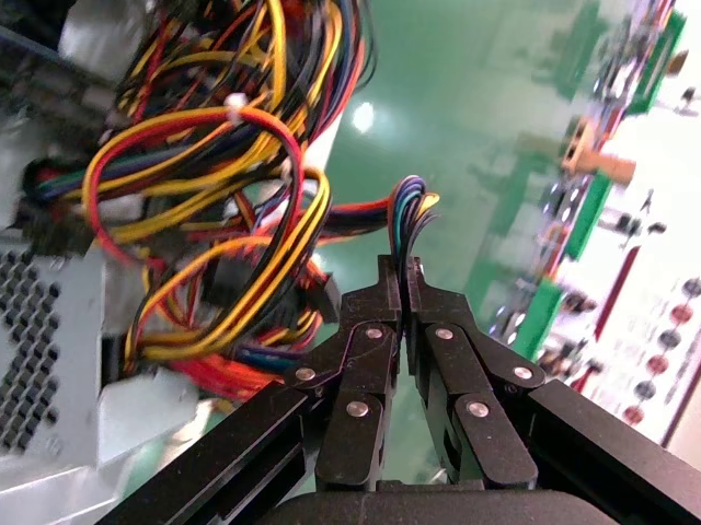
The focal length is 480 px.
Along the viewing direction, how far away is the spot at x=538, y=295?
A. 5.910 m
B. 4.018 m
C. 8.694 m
A
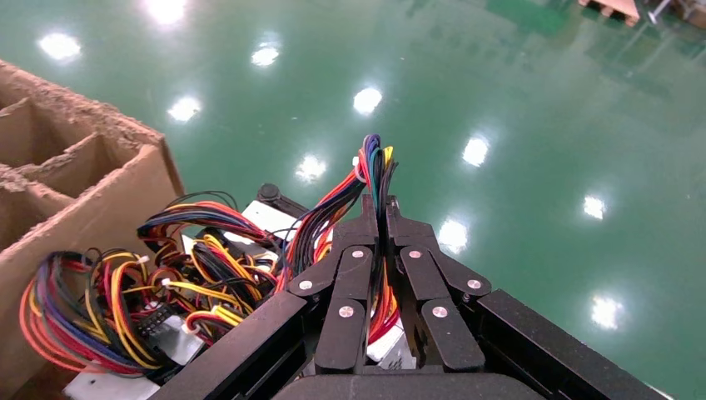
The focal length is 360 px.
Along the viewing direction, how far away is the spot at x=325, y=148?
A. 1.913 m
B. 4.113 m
A
